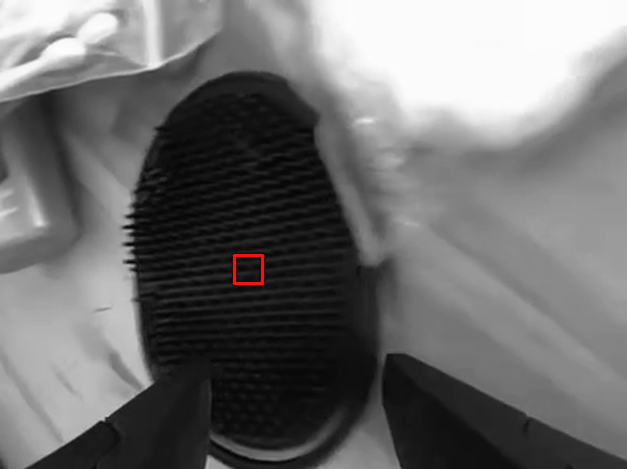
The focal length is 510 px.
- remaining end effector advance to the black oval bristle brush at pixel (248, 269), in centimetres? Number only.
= 1.8
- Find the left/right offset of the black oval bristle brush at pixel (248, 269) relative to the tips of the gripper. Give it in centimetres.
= left 1.3
